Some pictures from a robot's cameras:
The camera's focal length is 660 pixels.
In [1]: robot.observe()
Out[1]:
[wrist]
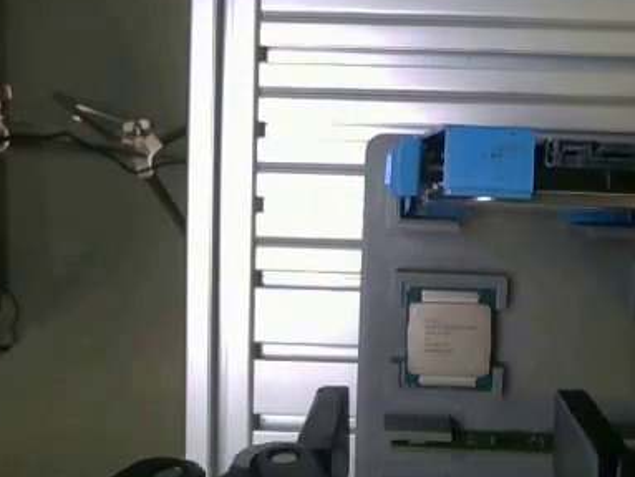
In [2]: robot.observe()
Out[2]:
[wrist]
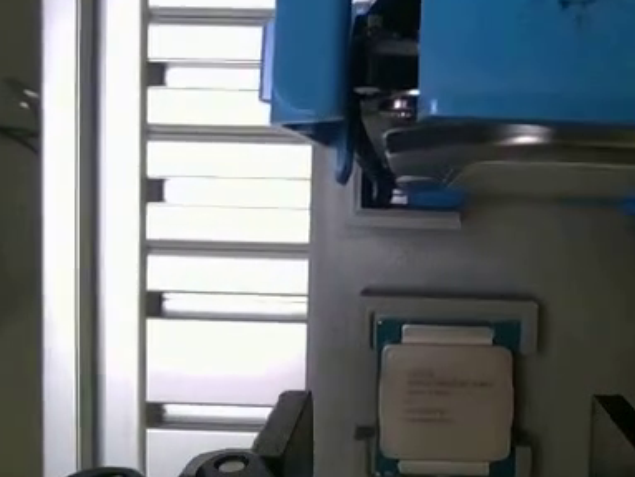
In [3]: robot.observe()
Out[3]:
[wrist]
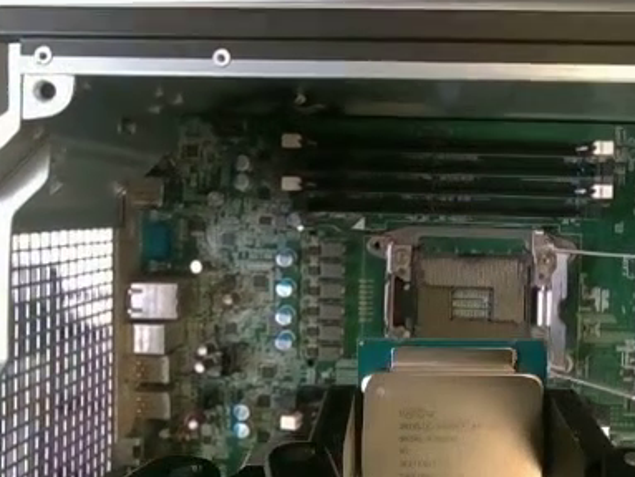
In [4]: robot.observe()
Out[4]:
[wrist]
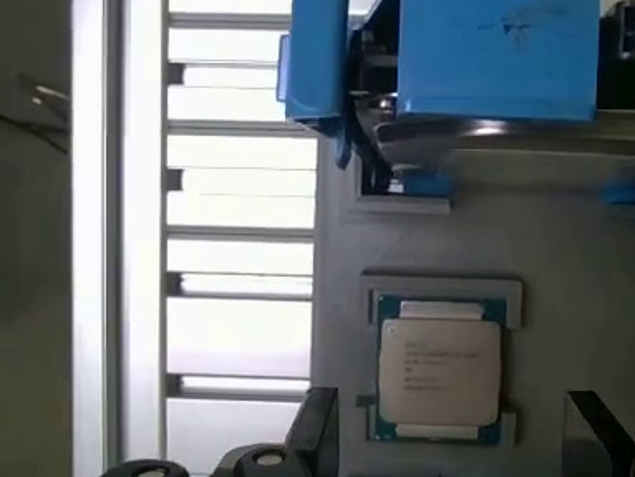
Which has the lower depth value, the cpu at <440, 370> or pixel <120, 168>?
The cpu at <440, 370>.

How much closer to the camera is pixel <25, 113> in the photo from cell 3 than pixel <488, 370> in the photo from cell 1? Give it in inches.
5.3 in.

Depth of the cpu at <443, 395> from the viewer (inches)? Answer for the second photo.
Roughly 8.1 in.

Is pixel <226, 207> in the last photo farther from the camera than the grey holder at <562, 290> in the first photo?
No.

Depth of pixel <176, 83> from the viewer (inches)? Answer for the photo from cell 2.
Roughly 9.2 in.

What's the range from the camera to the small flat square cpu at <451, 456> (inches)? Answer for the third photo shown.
Roughly 5.3 in.

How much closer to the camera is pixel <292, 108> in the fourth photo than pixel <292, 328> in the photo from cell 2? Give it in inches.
5.8 in.

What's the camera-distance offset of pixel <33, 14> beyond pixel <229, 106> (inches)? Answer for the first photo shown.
Roughly 33.2 in.

